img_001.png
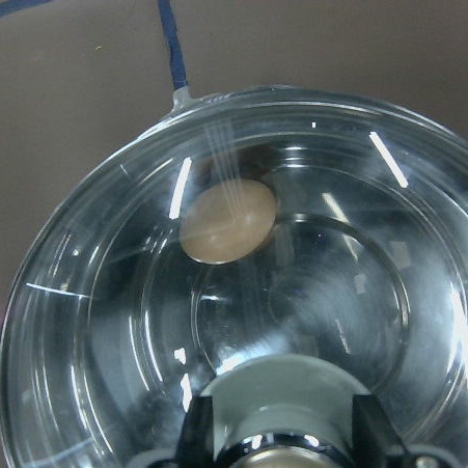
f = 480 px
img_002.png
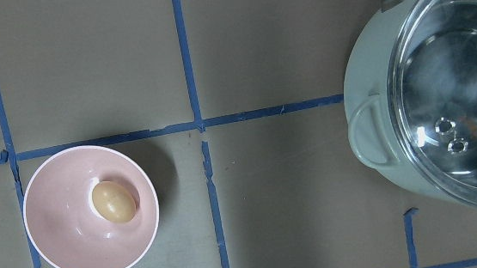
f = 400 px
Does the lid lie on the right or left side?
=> right
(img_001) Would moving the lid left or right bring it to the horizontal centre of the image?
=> left
